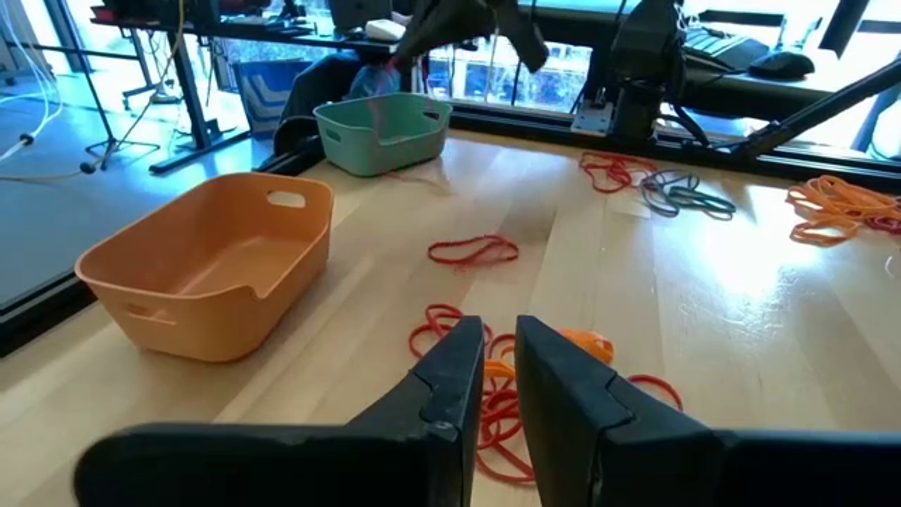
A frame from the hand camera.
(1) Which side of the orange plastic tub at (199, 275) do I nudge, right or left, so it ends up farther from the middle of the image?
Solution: Right
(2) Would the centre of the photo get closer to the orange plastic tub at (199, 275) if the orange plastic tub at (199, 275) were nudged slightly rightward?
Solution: Yes
